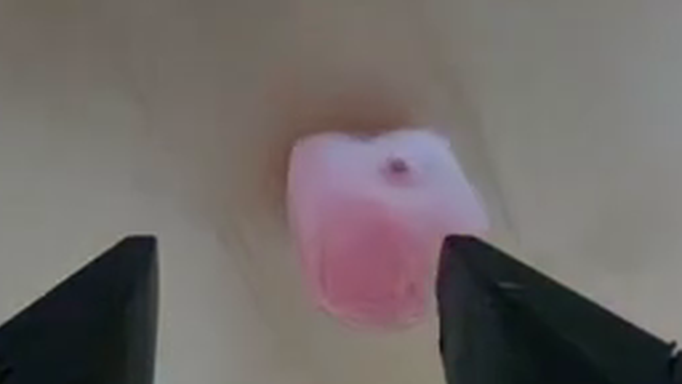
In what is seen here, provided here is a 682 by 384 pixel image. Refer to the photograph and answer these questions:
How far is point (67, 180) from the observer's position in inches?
5.04

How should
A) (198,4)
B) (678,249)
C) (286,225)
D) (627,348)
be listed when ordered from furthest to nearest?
(678,249) → (286,225) → (198,4) → (627,348)

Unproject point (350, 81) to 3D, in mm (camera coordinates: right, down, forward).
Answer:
(1, -18, 137)

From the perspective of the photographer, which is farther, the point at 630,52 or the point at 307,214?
the point at 630,52

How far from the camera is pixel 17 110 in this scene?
120 mm

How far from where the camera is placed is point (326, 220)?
130 mm

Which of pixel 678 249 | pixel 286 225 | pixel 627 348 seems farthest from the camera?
pixel 678 249

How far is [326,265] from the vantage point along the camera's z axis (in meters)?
0.130

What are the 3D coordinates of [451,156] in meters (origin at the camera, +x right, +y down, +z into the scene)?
(0.018, -0.006, 0.146)

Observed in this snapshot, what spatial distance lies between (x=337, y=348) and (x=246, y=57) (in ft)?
0.202

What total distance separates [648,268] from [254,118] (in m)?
0.090

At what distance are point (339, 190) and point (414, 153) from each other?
0.051 feet

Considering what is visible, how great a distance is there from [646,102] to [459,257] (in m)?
0.076

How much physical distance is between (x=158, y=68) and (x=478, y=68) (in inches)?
2.07

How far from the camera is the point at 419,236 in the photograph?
0.437ft

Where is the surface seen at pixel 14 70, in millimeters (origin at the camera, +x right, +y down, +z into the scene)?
(-46, -17, 117)

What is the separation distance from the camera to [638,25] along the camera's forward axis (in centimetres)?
15.1

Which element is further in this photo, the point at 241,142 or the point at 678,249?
the point at 678,249

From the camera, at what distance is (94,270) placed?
8.9 cm

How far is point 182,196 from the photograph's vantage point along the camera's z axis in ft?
0.448

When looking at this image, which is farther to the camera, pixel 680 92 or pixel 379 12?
pixel 680 92

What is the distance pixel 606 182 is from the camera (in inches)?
6.53

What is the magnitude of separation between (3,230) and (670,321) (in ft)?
0.444
